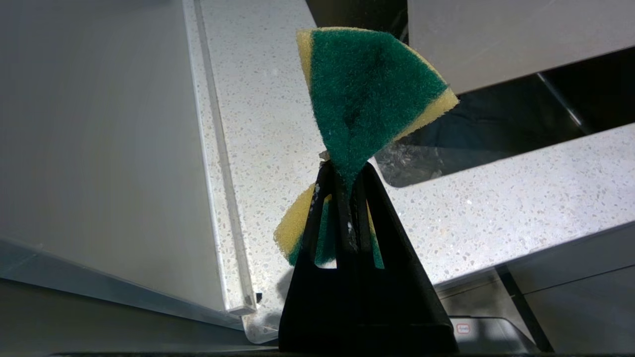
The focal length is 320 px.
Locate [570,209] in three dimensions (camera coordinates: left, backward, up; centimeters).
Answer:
(-24.9, -31.4, -2.7)

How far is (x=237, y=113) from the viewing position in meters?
0.389

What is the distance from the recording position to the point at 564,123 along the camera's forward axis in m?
0.379

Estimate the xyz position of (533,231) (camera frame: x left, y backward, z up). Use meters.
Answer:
(-0.207, -0.306, -0.046)

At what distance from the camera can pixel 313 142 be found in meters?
0.363

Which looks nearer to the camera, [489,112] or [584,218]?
[584,218]

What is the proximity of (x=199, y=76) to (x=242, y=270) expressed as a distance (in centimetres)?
22.8

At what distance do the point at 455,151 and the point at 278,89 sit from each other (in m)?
0.224

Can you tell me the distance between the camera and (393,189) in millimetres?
330

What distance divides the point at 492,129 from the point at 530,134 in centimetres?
4.1

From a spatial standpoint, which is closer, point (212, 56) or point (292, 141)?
point (292, 141)

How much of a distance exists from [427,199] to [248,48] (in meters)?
0.312

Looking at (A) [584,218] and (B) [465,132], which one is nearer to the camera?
(A) [584,218]

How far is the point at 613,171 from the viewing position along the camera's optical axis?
330 millimetres

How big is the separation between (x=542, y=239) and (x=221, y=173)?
0.320 m

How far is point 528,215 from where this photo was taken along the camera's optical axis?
313 mm

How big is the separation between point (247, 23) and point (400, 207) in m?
0.351

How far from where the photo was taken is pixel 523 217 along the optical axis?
1.026ft

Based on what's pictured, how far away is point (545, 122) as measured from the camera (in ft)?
1.250

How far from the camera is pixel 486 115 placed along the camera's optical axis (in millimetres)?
392

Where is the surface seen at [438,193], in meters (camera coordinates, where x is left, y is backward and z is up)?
(-0.123, -0.328, -0.011)
